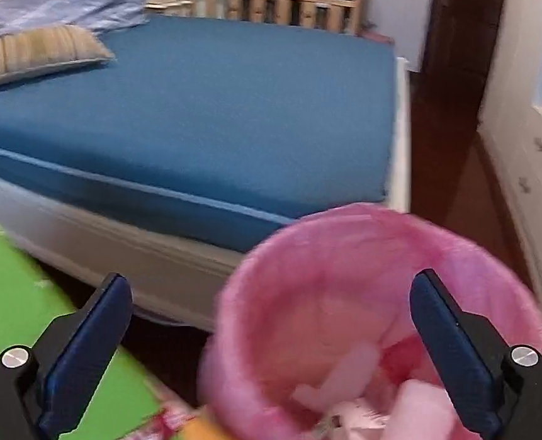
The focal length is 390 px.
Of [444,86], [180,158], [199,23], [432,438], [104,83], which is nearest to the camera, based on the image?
[432,438]

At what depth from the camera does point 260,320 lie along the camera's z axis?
11.98 inches

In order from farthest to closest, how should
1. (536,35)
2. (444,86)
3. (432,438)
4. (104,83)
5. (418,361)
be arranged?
(444,86) → (536,35) → (104,83) → (418,361) → (432,438)

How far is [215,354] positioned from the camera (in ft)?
0.69

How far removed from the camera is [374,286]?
359mm

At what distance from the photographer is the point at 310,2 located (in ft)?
8.66

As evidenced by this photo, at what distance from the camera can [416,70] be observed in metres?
3.48

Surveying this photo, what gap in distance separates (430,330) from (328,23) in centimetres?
300.7

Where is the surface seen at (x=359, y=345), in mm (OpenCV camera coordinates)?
(89, 130, 379)

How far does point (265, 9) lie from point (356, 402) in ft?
10.07

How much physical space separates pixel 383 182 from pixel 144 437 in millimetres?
646

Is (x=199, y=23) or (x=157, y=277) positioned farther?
(x=199, y=23)

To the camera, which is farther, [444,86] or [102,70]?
[444,86]

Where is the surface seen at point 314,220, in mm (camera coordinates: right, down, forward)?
(35, 0, 317)

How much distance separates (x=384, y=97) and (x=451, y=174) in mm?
1181

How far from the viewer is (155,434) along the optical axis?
18.8 cm

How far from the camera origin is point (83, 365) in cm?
8.0

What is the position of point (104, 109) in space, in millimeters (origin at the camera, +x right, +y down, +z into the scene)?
(-403, -258, 852)

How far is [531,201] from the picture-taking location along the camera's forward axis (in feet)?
4.60

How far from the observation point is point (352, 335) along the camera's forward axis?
0.38 m

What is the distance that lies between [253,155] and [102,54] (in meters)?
0.78

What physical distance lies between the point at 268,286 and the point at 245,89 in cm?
83.8
